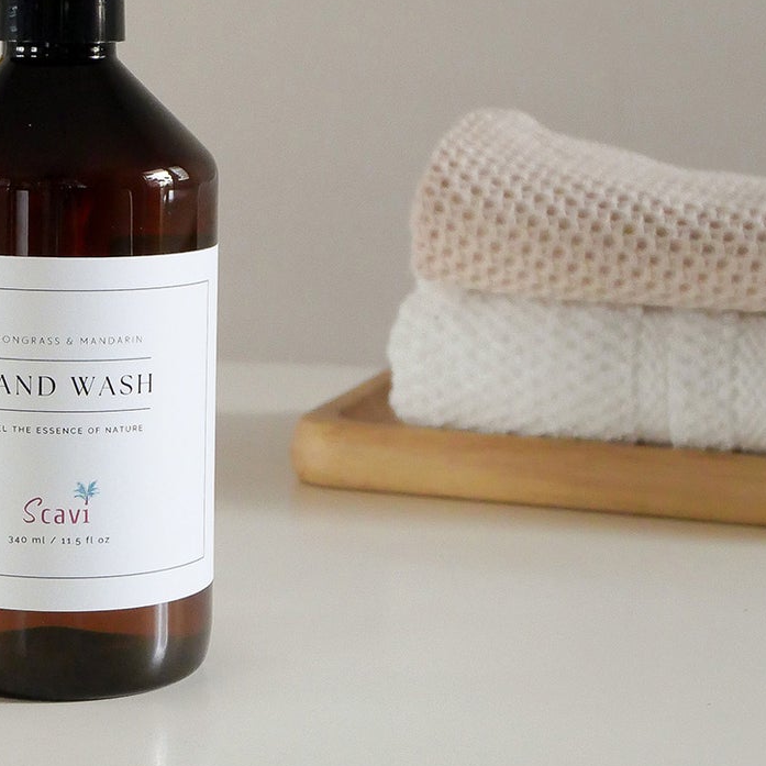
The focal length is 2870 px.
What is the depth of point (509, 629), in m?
0.702
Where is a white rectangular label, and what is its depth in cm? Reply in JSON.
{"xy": [55, 429], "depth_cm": 61.5}
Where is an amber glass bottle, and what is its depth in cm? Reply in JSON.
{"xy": [58, 341], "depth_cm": 61.4}
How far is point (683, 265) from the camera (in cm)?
79.4
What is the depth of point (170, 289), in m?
0.623
